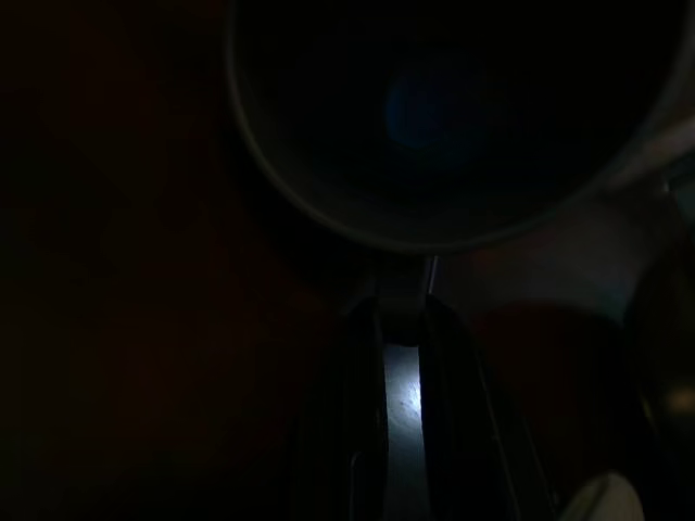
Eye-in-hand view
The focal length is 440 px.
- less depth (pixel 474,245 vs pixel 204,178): pixel 474,245
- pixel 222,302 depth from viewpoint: 11.6 centimeters
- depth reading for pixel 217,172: 12.6 centimeters
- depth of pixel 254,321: 11.7 centimeters
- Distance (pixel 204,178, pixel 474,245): 7.9 centimeters
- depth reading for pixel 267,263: 12.4 centimeters
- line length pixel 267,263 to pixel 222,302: 1.7 centimeters
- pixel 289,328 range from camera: 12.1 centimeters
